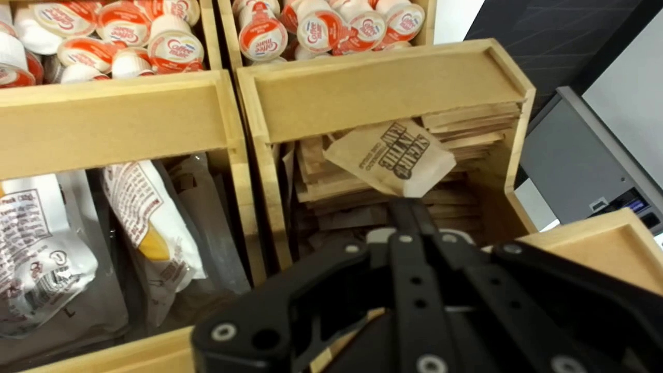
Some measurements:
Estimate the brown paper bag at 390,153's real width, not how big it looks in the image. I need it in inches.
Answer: Around 2.0 in
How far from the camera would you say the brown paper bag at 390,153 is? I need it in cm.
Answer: Around 19.1 cm
